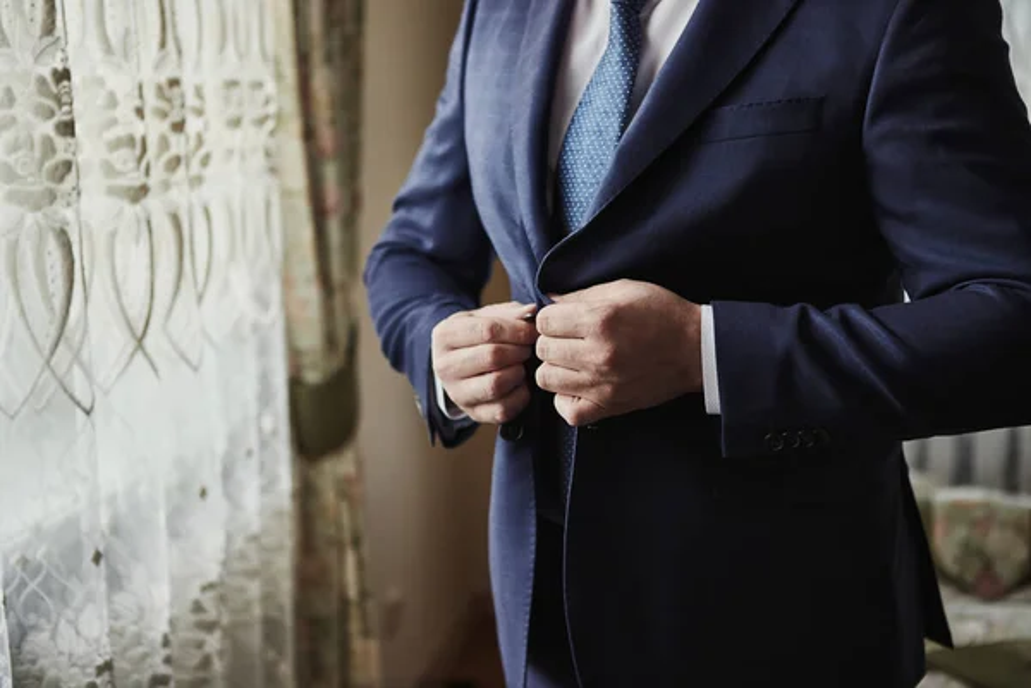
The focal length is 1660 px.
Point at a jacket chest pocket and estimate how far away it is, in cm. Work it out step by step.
Pixel: (760, 119)
Edges: (696, 128), (822, 110)
Size in the image = √((822 − 696)² + (128 − 110)²) = 127 px
Real size ≈ 9.0 cm
Distance = focal length × real size / size in the image = 1660 × 9.0 / 127 = 117.6 cm
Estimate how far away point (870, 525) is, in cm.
127.1
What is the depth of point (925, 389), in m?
1.149
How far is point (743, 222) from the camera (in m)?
1.191
